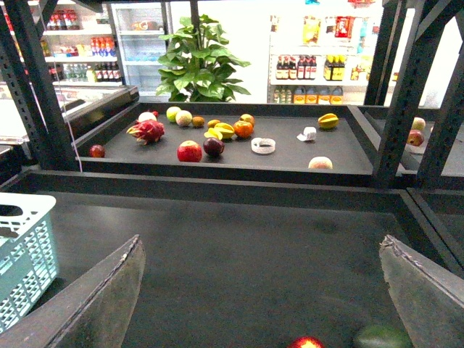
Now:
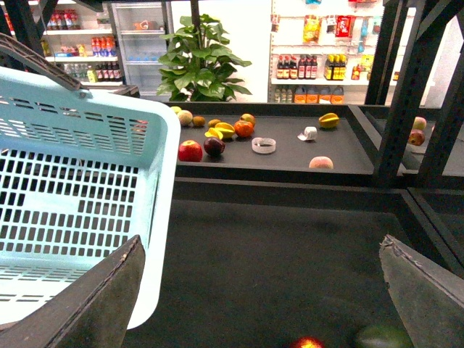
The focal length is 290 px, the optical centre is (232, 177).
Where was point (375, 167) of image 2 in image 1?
[375, 167]
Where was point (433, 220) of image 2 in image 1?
[433, 220]
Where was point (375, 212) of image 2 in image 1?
[374, 212]
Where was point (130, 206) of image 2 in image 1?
moved
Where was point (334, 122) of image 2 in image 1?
[333, 123]
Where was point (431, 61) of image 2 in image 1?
[429, 62]
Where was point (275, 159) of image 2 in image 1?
[275, 160]
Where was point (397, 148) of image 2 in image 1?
[396, 148]
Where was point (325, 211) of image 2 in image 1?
[325, 211]
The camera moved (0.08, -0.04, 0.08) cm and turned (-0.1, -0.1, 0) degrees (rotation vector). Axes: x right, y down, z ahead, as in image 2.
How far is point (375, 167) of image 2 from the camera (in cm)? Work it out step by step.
Match in image 1: (375, 167)
Lens distortion: small
With the camera's turn undone = (375, 167) rotated by (0.1, 0.1, 0) degrees = (376, 166)
Disparity in x = 376 - 375 = 1 px, too small to triangulate
Depth by eye ~ 84.0 cm
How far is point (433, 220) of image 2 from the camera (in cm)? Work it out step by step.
Match in image 1: (433, 220)
Lens distortion: small
With the camera's turn undone = (433, 220) rotated by (0.1, 0.1, 0) degrees = (434, 220)
Disparity in x = 434 - 433 = 1 px, too small to triangulate
Depth by eye ~ 68.8 cm
